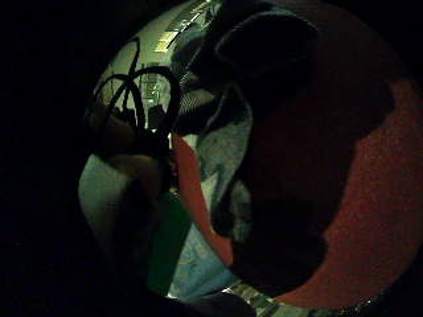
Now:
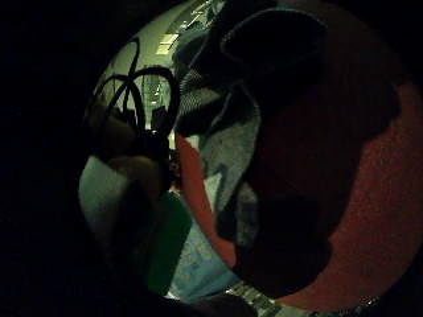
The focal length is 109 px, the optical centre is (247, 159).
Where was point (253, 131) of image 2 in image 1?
[245, 131]
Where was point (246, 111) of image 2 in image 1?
[239, 112]
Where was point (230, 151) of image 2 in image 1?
[224, 150]
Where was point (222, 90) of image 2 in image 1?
[217, 92]
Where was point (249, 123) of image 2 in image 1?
[242, 123]
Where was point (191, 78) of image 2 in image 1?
[187, 80]
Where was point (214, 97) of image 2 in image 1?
[209, 98]
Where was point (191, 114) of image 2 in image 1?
[187, 114]
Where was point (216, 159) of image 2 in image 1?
[211, 158]
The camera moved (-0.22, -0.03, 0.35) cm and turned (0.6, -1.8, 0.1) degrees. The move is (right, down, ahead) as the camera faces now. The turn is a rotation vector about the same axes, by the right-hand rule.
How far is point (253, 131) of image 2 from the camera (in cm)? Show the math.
Same point in image 1: (245, 131)
Lens distortion: small
With the camera's turn undone = (245, 131) rotated by (-0.6, 1.8, -0.1) degrees = (248, 132)
Parallax in x = 248 - 253 = -5 px, too small to triangulate
Depth ~ 5.7 cm
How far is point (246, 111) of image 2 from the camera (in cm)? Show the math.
Same point in image 1: (239, 112)
Lens distortion: small
With the camera's turn undone = (239, 112) rotated by (-0.6, 1.8, -0.1) degrees = (242, 113)
Parallax in x = 242 - 246 = -4 px, too small to triangulate
Depth ~ 5.7 cm
